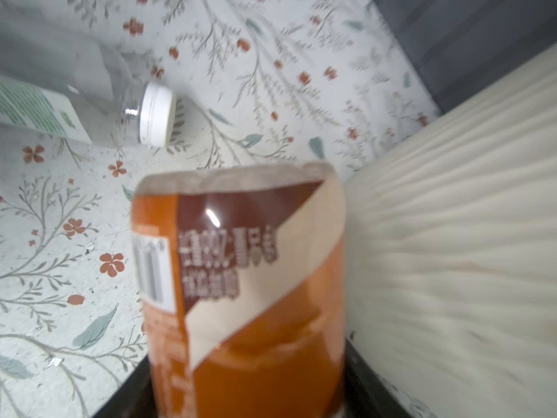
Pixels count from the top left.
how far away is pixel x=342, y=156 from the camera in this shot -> 10.6 inches.
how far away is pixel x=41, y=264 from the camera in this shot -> 5.6 inches.
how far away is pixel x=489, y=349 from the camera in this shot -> 4.4 inches.
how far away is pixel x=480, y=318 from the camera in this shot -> 4.5 inches.
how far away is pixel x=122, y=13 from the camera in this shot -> 7.8 inches.
